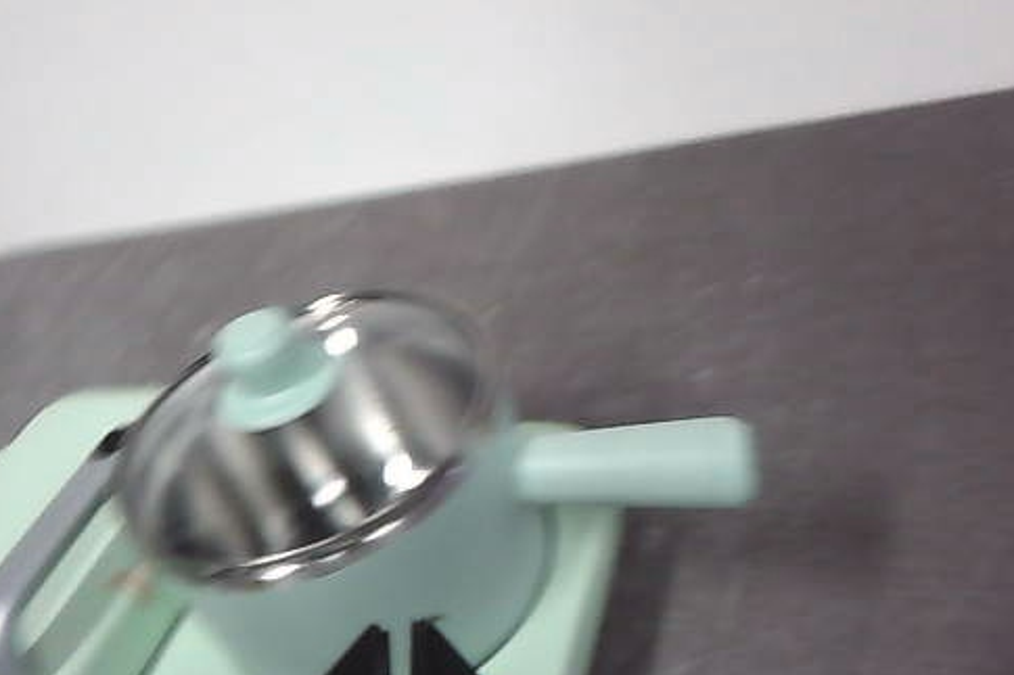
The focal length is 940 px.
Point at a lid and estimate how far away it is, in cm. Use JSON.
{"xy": [325, 421], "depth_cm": 34.8}
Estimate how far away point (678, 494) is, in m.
0.318
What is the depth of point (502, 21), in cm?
70.4
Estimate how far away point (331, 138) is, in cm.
82.2
